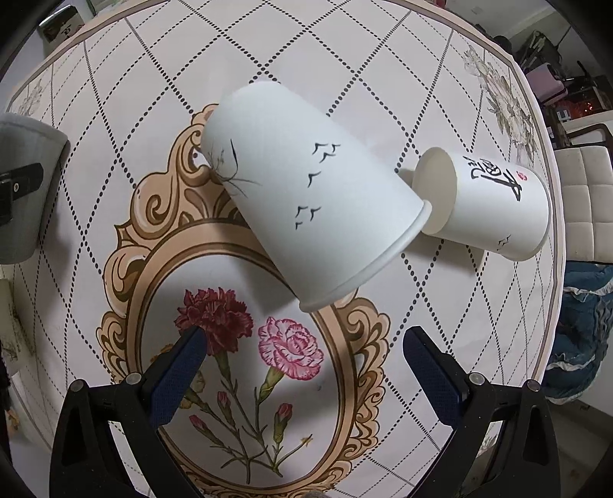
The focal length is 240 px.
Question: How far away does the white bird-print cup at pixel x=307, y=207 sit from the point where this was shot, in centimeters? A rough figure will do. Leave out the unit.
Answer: 7

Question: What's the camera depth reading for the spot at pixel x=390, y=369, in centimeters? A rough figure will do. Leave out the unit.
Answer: 15

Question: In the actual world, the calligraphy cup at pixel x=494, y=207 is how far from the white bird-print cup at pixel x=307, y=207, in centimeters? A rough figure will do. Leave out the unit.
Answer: 10

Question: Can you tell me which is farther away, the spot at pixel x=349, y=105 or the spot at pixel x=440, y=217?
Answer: spot at pixel x=349, y=105

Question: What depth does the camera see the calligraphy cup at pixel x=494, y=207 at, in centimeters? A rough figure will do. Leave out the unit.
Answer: 9

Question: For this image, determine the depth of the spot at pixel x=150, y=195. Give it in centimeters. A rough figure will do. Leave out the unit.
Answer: 12

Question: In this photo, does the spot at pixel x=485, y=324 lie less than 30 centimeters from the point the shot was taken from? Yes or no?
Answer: Yes.

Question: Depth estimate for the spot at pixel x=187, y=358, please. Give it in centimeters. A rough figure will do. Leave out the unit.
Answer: 9

